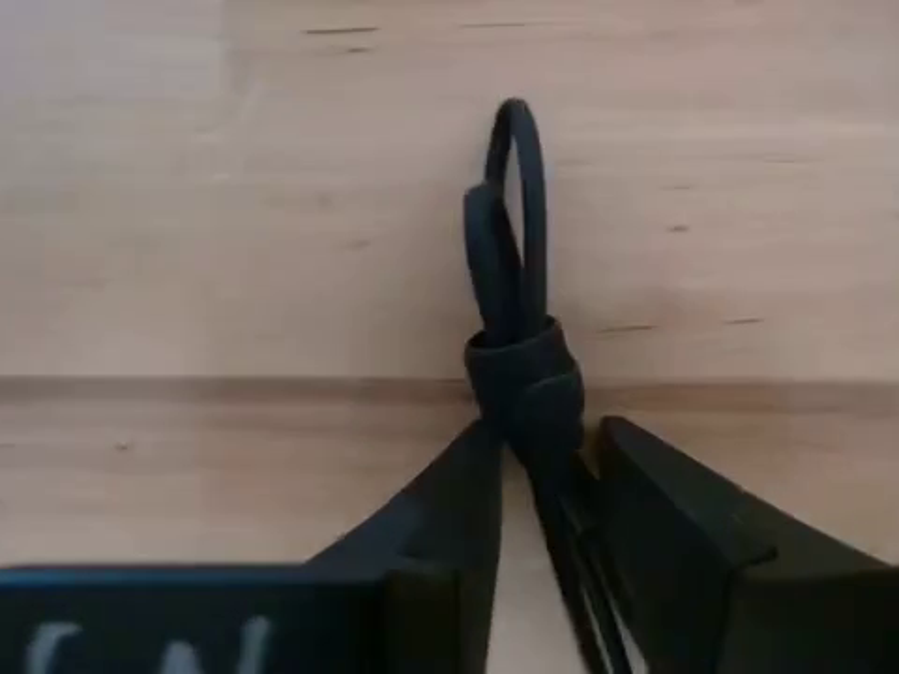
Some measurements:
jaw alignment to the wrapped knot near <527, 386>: 0.01 metres to the left; 0.02 metres up
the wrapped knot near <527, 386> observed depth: 0.09 metres
